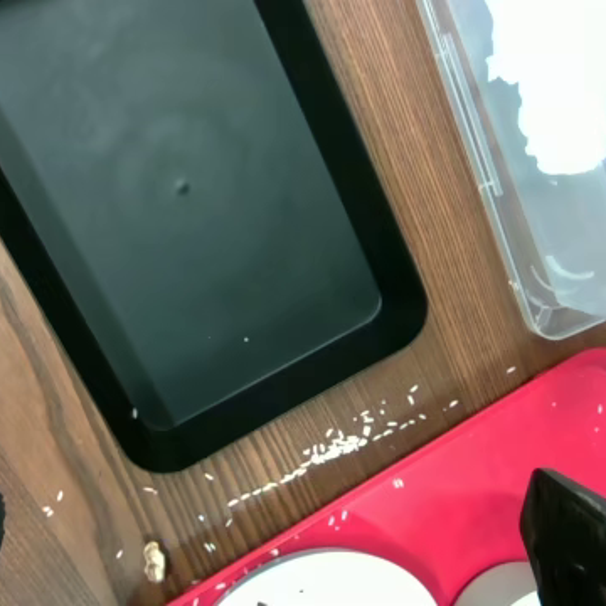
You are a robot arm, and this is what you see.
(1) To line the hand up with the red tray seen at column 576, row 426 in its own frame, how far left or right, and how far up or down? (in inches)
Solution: To line the gripper up with the red tray seen at column 576, row 426 in its own frame, it should move 8.9 in to the right and 7.0 in down.
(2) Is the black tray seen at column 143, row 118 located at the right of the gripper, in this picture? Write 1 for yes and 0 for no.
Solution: 0
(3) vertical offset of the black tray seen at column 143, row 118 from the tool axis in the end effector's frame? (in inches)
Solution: For the arm to point straight at the black tray seen at column 143, row 118, its up/down shift in the end effector's frame is 1.2 in up.
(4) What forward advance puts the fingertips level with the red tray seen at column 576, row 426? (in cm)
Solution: The red tray seen at column 576, row 426 is 24.1 cm ahead.
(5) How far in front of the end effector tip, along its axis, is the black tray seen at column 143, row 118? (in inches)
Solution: 9.7 in or so.
